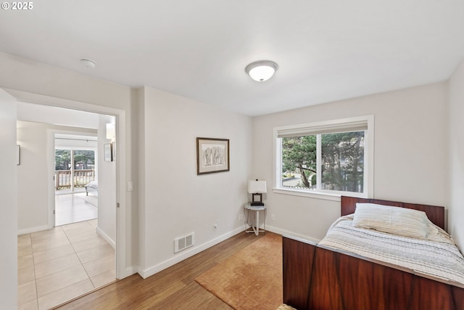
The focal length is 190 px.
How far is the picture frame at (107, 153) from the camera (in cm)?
334.4
